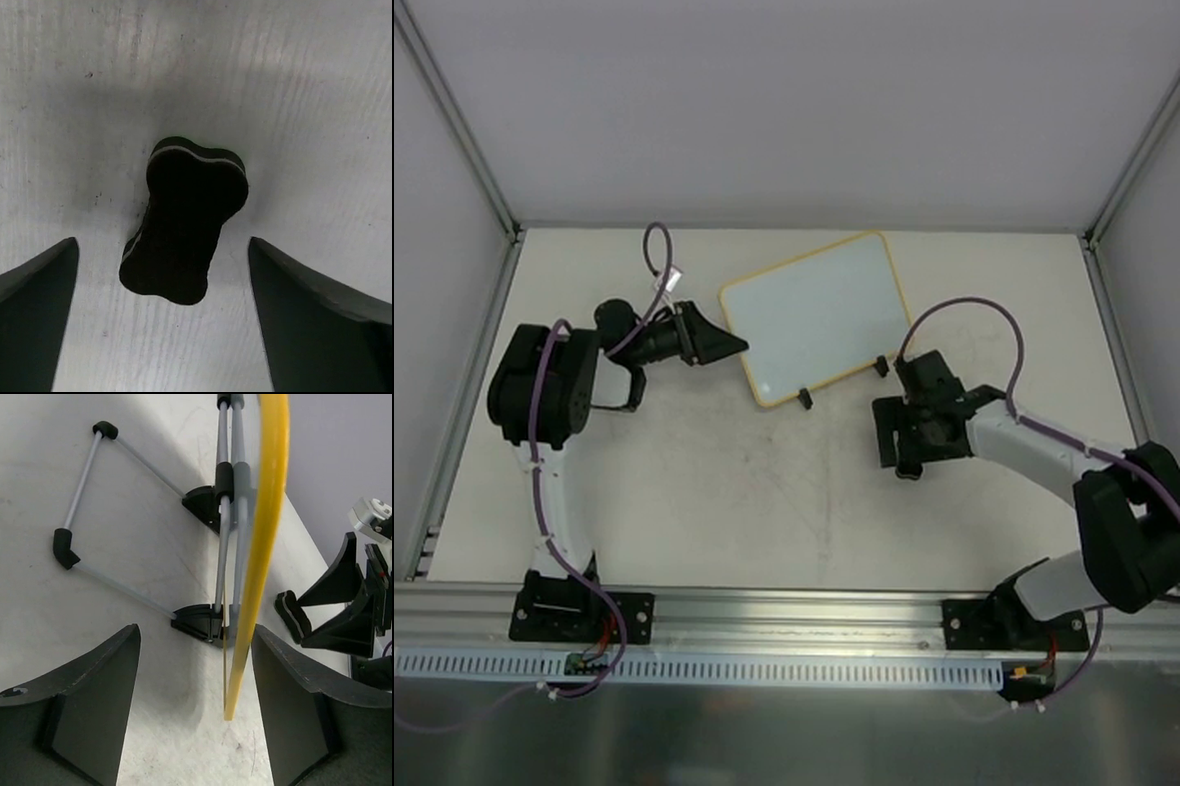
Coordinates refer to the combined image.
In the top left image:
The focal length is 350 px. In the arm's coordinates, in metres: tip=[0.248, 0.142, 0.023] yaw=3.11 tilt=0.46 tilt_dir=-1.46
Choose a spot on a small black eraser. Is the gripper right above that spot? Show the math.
Small black eraser: at (186, 219)
Spot straight below the gripper: (162, 248)
Gap right in the picture ≈ 0.011 m
Gap up in the picture ≈ 0.015 m
Picture right, in the arm's axes = (cos(yaw), sin(yaw)) = (cos(3.11), sin(3.11)) = (-1.000, 0.032)
Picture up, in the arm's axes = (-sin(yaw), cos(yaw)) = (-0.032, -1.000)
Move = gap right × picture right + gap up × picture up = 0.011 × (-1.000, 0.032) + 0.015 × (-0.032, -1.000) = (-0.011, -0.015) m
Target = tip + move = (0.248, 0.142) + (-0.011, -0.015) = (0.237, 0.127) m
Distance to move = √((-0.011)² + (-0.015)²) = 0.019 m
Lined up (within 0.02 m)? 0.019 < 0.02, so yes
